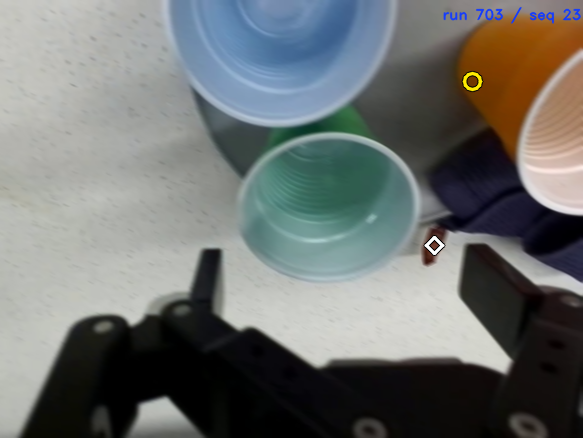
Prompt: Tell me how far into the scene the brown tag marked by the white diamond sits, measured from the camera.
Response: Around 36.3 centimeters

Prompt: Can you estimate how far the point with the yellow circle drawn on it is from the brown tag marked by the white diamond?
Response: Around 13.5 centimeters

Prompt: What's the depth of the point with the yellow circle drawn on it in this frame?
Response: Around 27.8 centimeters

